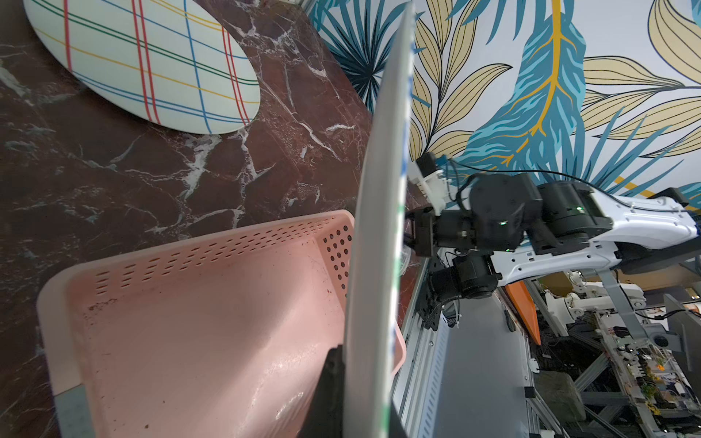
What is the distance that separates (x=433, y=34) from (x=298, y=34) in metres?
0.346

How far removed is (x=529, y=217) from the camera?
0.963 feet

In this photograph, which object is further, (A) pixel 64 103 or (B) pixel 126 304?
(A) pixel 64 103

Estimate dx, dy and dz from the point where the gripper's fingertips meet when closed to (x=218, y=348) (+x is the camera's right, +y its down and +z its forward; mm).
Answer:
(-139, 79, 164)

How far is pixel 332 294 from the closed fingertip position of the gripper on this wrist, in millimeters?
301

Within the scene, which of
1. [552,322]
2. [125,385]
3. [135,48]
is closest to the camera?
[125,385]

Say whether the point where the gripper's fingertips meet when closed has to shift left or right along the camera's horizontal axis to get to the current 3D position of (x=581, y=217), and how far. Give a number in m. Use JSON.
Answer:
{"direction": "right", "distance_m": 0.283}

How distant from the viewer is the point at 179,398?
0.226m

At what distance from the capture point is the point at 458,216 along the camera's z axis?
0.369 m

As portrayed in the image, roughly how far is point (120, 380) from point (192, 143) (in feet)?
0.827

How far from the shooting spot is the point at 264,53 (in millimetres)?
499

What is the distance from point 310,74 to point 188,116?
0.349 meters

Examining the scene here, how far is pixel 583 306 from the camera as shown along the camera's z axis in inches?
44.84

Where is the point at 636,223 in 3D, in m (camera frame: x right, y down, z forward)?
(0.383, 0.006, 0.327)

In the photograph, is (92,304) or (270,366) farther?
(270,366)

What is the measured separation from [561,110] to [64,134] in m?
0.874

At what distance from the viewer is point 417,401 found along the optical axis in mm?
427

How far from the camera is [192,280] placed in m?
0.266

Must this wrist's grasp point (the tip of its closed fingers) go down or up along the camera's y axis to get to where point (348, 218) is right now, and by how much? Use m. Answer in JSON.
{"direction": "up", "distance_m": 0.049}

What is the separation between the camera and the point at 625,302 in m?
0.671

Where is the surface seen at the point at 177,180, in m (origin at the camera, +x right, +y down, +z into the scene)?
(-0.208, -0.042, 0.296)

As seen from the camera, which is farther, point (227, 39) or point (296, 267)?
point (227, 39)

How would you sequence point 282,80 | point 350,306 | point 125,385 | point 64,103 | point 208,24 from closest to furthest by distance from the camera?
1. point 350,306
2. point 125,385
3. point 64,103
4. point 208,24
5. point 282,80

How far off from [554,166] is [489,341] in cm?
47.9

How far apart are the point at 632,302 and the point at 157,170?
114.5 cm

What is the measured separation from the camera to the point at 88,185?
239 mm

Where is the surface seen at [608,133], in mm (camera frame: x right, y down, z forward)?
(598, -185, 568)
